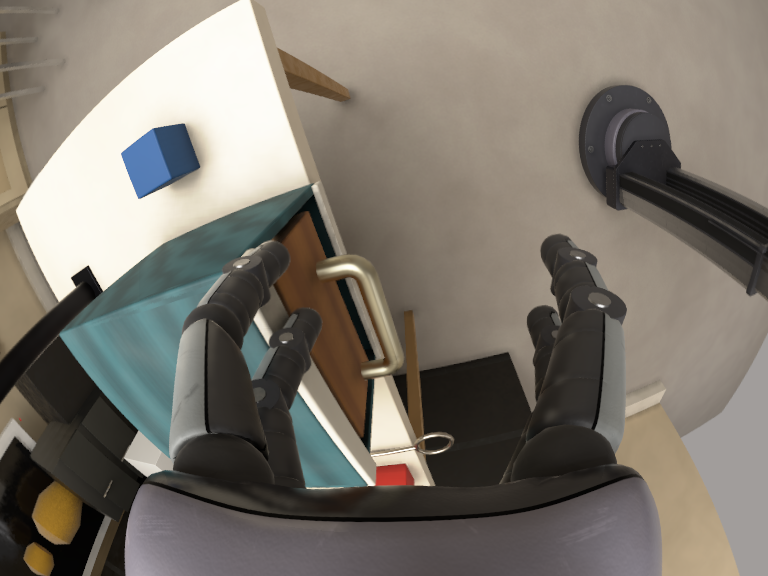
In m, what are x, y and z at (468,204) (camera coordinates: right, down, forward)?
(0.297, -0.293, 1.043)

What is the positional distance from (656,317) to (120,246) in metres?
2.13

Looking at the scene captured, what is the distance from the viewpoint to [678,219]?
56.6cm

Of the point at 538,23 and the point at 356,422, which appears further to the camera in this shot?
the point at 538,23

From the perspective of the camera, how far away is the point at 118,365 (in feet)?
0.51

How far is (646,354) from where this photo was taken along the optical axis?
56.36 inches

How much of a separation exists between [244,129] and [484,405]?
125.9cm

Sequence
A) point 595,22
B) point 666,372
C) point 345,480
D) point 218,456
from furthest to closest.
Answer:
point 666,372, point 595,22, point 345,480, point 218,456

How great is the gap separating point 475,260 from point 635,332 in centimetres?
112.9

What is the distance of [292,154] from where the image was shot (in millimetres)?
249

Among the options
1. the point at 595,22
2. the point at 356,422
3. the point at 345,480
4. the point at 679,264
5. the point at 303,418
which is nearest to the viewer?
the point at 303,418

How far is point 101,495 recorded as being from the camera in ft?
2.60

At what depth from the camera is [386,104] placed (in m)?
0.88

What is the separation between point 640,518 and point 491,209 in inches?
44.48

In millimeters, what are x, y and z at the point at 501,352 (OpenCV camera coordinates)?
(560, 307, 1397)

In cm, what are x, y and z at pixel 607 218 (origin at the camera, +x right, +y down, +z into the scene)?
(91.6, -28.5, 103.2)

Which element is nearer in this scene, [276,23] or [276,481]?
[276,481]

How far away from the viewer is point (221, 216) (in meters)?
0.28

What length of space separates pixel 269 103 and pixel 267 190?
0.08m

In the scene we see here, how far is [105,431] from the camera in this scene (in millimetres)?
955

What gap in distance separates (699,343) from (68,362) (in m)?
3.89

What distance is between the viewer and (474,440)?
1060mm

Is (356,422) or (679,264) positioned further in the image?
(679,264)
